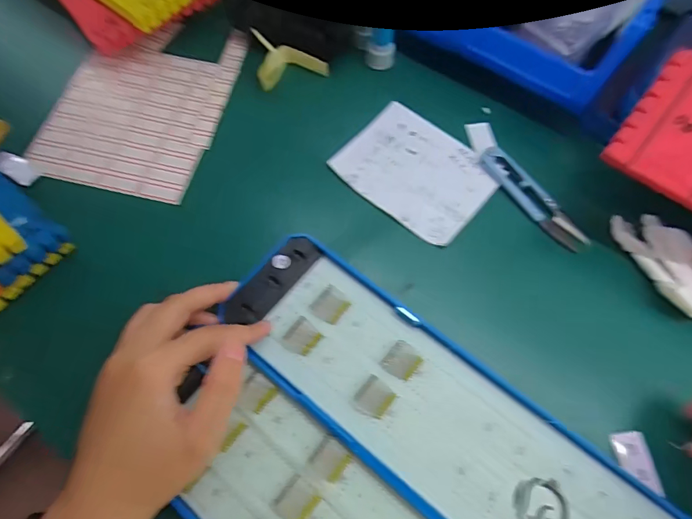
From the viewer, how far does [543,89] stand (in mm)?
363

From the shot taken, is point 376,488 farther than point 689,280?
No

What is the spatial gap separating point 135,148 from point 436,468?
1.058ft

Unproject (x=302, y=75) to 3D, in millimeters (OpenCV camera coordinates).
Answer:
(-40, -164, 391)

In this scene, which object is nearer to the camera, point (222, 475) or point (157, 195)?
point (222, 475)

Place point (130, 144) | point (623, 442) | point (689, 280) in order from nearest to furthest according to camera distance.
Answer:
1. point (623, 442)
2. point (689, 280)
3. point (130, 144)

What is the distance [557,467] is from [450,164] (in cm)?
22.6

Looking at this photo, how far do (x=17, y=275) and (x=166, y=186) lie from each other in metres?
0.12

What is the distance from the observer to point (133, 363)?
220mm

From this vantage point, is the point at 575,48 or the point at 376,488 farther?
the point at 575,48

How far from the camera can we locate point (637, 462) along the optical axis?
0.27 meters

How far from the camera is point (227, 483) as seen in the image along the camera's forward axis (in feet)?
0.82

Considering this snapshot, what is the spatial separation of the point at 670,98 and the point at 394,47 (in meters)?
0.21

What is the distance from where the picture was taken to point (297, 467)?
0.25m

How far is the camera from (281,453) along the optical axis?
25.7 cm

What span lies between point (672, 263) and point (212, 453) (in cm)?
32.5

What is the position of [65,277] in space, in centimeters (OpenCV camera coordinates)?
(-20.5, 1.3, 31.4)

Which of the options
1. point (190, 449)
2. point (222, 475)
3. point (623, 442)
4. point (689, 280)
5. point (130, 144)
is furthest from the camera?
point (130, 144)

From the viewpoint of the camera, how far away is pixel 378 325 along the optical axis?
29.3 centimetres

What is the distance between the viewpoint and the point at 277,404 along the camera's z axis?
0.27 meters

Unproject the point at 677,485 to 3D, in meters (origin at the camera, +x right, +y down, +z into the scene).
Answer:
(0.219, 0.149, 0.300)

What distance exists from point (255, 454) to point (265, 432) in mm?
13

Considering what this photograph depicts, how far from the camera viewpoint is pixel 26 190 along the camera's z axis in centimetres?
32.4
